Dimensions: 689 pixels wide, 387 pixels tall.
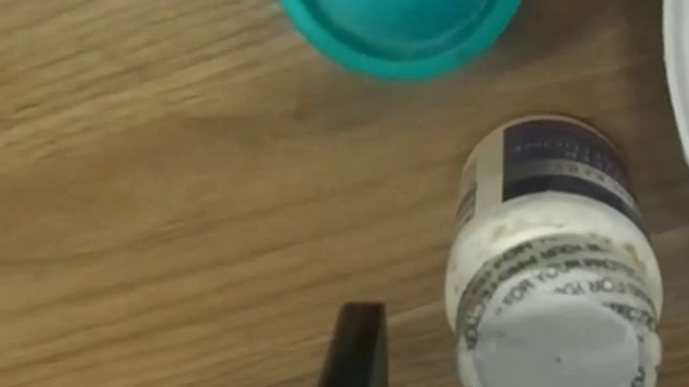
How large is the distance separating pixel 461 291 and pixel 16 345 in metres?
0.172

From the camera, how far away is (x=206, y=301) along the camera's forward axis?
27.9 cm

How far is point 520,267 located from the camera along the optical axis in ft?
0.553

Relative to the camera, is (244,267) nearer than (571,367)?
No

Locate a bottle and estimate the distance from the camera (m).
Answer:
(555,284), 0.165 m

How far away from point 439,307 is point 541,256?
0.101 meters

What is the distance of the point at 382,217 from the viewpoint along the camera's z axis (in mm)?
259

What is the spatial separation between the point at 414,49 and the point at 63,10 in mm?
111

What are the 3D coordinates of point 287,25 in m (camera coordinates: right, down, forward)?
(-0.014, -0.043, 0.242)

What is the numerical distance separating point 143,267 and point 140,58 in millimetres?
63

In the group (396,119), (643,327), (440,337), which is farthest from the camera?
(440,337)

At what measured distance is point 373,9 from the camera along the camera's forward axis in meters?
0.184

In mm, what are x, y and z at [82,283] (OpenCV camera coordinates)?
(-77, 27, 284)

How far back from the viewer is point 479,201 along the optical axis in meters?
0.199

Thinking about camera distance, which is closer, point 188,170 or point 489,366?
point 489,366

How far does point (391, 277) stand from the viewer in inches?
10.46

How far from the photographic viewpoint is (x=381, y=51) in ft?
0.609

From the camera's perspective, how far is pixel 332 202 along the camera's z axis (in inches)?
10.23
